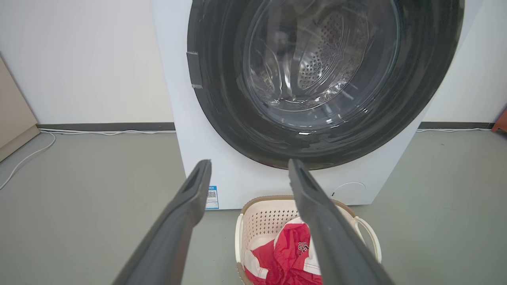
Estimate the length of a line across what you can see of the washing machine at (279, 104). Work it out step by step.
Actual size: about 55.1 cm
Opposite edges: (171, 104), (428, 104)
Size in pixels = 428 - 171 = 257 px
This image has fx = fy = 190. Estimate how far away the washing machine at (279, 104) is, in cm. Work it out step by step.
Distance from the camera = focal length * actual size / size in pixels = 190 * 55.1 / 257 = 40.7 cm
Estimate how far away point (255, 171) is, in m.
0.53
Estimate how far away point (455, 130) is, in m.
1.18
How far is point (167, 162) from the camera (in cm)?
86.9
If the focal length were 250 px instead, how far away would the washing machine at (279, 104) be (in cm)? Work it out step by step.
Distance from the camera = focal length * actual size / size in pixels = 250 * 55.1 / 257 = 53.6 cm
